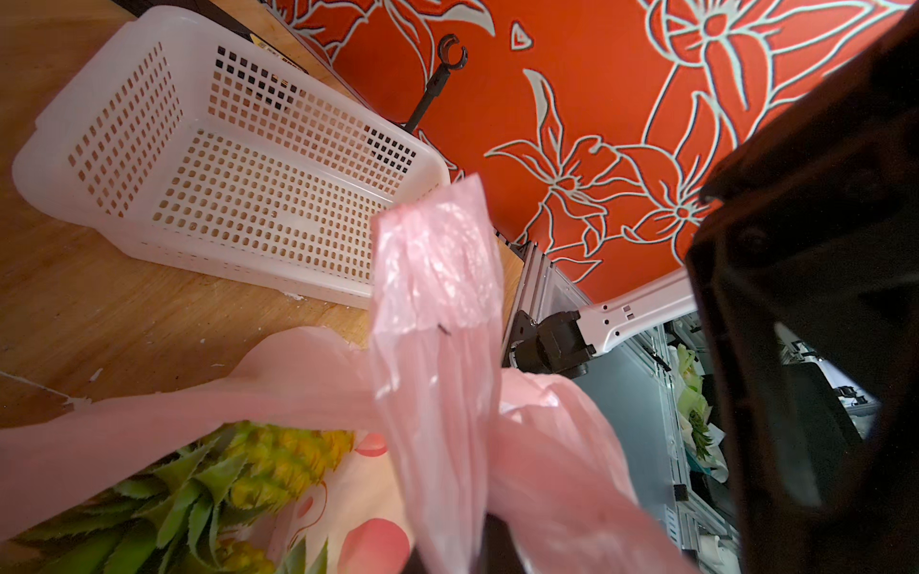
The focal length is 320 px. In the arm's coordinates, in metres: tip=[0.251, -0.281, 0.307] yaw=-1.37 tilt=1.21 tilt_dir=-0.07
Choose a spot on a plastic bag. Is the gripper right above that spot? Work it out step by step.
Plastic bag: pixel (493, 463)
Spot straight below the gripper: (273, 514)
Offset right in the picture ≈ -0.002 m
Offset up in the picture ≈ -0.003 m
Picture right, in the arm's axes = (cos(yaw), sin(yaw)) = (cos(-1.37), sin(-1.37)) = (0.199, -0.980)
Picture up, in the arm's axes = (-sin(yaw), cos(yaw)) = (0.980, 0.199)
Move = offset right × picture right + offset up × picture up = -0.002 × (0.199, -0.980) + (-0.003) × (0.980, 0.199) = (-0.003, 0.001) m
New position = tip + move = (0.251, -0.281) + (-0.003, 0.001) = (0.248, -0.280) m
Length of the move = √((-0.003)² + 0.001²) = 0.003 m
Lined up (within 0.02 m)? 0.003 < 0.02, so yes
